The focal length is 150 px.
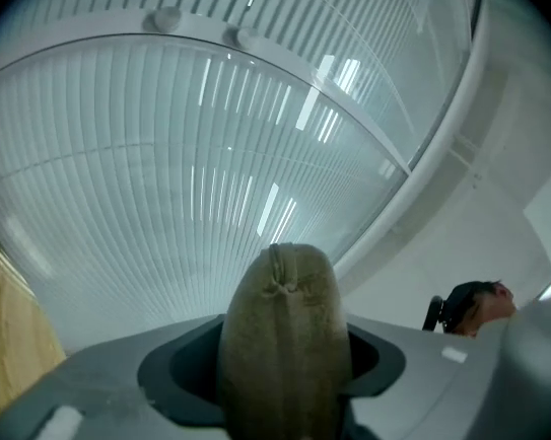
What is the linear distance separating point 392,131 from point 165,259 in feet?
2.929

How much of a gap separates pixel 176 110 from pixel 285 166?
26.0 centimetres

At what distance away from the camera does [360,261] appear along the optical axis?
2.271m

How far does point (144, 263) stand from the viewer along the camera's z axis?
1.033 ft

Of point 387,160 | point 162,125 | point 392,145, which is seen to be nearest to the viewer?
point 162,125

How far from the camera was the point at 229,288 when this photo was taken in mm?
655

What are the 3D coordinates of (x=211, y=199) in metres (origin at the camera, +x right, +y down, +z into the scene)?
(-0.141, -0.048, 0.325)

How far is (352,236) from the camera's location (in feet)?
3.803

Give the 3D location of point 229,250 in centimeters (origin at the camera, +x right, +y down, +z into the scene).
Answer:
(-14.9, 10.0, 47.9)

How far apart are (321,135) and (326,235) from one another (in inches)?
23.31

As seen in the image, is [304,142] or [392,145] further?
[392,145]

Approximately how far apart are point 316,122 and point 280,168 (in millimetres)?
139

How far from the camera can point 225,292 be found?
0.666 meters

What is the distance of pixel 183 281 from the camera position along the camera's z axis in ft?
1.466

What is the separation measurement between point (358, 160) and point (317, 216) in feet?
0.880

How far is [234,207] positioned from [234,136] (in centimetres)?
16.9

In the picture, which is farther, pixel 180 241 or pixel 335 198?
pixel 335 198

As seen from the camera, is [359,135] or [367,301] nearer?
[359,135]

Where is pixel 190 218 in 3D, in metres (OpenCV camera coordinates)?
(-0.194, -0.006, 0.323)

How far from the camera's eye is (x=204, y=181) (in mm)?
289

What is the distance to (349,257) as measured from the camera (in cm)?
152.2

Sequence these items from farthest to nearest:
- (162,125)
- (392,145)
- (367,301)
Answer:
(367,301) → (392,145) → (162,125)

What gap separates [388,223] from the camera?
1.553 metres
